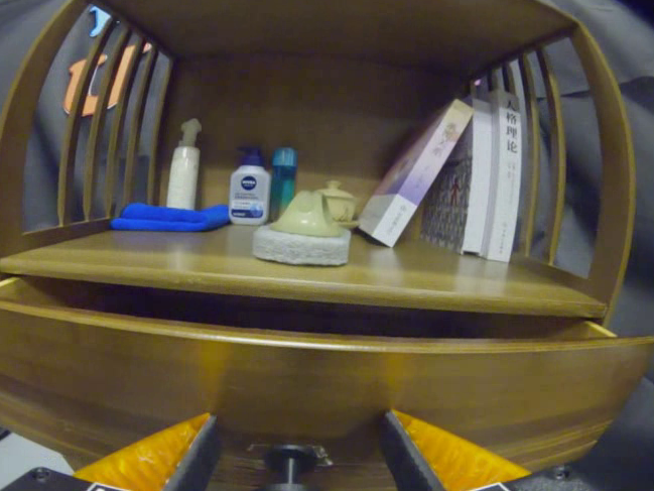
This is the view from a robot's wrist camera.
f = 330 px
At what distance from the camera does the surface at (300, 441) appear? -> 12.6 centimeters.
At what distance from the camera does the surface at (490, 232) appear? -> 37.3 centimeters.
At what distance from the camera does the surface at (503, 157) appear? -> 35.6 centimeters.
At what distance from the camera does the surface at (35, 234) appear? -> 21.9 centimeters.
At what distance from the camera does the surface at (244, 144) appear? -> 50.2 centimeters.
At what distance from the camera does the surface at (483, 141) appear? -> 36.5 centimeters.
